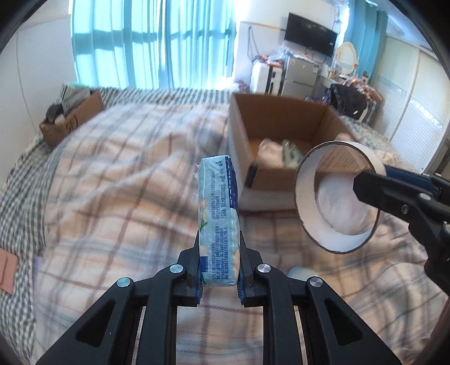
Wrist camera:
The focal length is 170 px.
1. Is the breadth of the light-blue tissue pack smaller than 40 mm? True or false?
True.
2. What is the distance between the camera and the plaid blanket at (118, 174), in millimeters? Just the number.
233
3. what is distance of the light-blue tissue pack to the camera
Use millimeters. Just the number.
88
